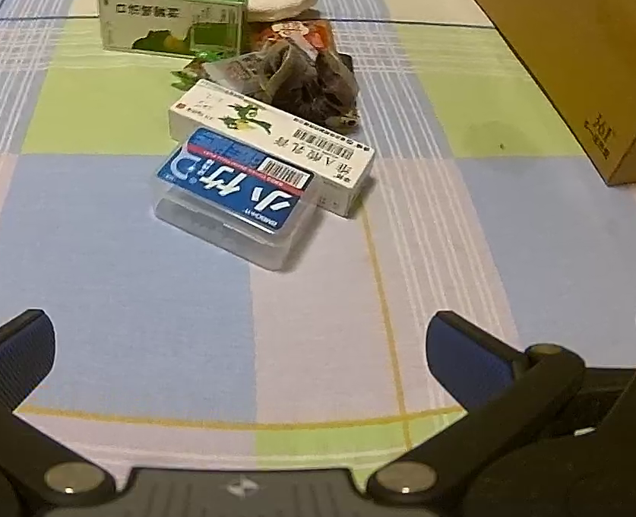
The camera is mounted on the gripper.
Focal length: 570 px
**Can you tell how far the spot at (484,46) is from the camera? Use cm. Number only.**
47.4

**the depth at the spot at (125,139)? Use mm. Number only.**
349

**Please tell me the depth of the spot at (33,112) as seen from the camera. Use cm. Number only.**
35.2

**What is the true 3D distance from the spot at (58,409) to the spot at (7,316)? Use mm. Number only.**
60

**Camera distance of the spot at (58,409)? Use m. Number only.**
0.244

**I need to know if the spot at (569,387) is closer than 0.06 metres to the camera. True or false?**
False.

